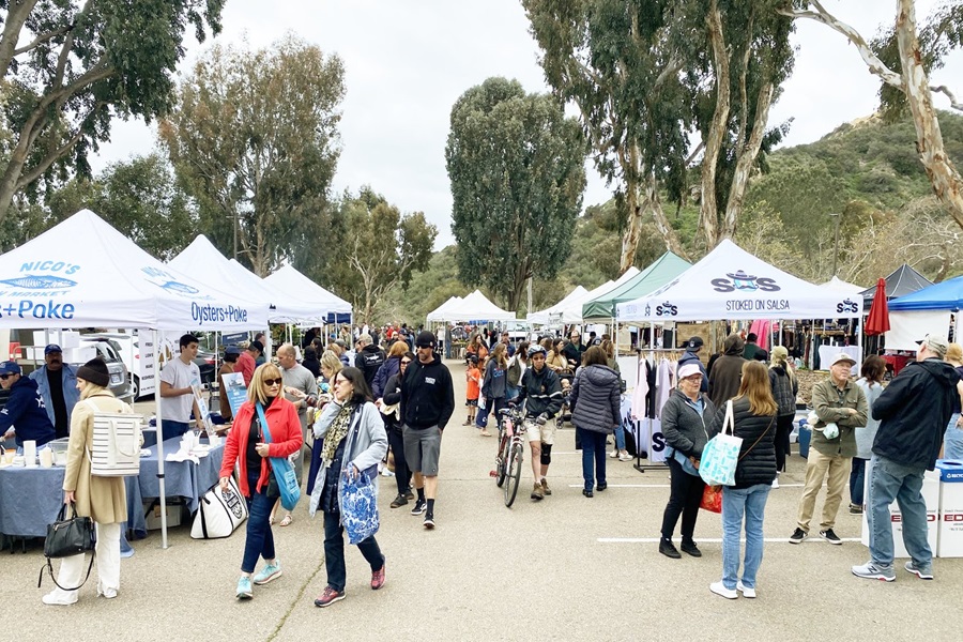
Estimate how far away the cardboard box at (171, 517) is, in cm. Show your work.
Endpoints: (145, 515), (182, 515)
True size ≈ 34.6 cm
Apparent size = 182 - 145 = 37 px
Focal length ≈ 630 px
Depth = focal length · true size / apparent size = 630 · 34.6 / 37 = 589.1 cm
